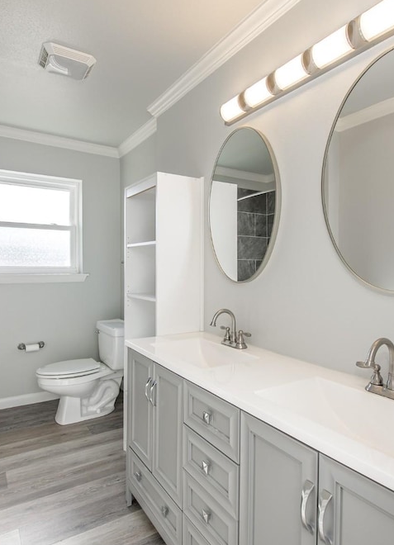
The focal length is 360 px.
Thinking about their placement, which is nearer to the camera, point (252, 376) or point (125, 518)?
point (252, 376)

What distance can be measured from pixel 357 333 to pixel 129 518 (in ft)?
4.87

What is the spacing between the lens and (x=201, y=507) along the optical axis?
50.7 inches

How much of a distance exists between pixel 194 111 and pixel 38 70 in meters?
1.01

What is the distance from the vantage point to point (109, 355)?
324 centimetres

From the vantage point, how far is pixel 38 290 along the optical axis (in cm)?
340

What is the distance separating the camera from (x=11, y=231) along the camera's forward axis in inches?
131

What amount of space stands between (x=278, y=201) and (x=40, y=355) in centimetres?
274

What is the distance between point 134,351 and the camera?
1861 millimetres

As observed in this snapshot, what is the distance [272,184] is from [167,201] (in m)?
0.69

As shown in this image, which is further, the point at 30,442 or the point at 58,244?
the point at 58,244

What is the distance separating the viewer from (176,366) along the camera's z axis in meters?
1.45

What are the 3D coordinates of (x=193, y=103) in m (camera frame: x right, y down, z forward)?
(-0.02, -1.09, 2.42)

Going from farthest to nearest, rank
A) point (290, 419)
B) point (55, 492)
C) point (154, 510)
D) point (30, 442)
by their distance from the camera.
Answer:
1. point (30, 442)
2. point (55, 492)
3. point (154, 510)
4. point (290, 419)

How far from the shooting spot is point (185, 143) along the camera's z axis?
249 centimetres

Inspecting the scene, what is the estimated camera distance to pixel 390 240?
4.06ft

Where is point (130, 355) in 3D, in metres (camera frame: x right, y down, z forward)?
(-0.36, 0.45, 1.92)

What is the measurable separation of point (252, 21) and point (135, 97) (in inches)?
43.0

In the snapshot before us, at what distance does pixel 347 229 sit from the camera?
138cm

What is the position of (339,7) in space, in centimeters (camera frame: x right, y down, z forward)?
(56, -102, 147)

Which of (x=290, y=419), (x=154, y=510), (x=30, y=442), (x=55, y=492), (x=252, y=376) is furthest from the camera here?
(x=30, y=442)

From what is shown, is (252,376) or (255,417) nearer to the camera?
(255,417)

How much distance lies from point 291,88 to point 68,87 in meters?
1.67
